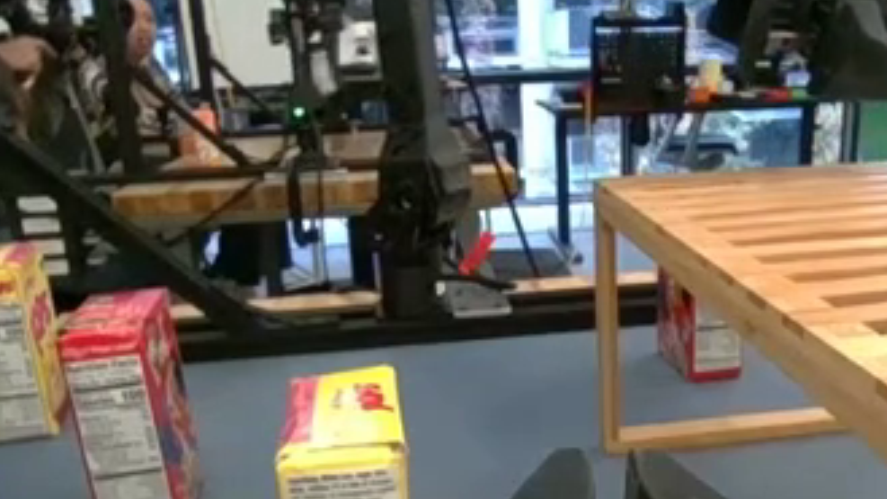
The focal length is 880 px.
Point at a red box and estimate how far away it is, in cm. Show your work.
Position in the image: (117, 335)
Opposite edges: (77, 428), (188, 406)
Size in pixels = sqrt((188 - 77)**2 + (428 - 406)**2) = 113 px
Actual size ~ 6.1 cm
Depth = focal length * actual size / size in pixels = 880 * 6.1 / 113 = 47.5 cm
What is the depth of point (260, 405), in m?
0.654
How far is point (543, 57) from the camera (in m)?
3.896
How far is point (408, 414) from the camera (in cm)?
62.6
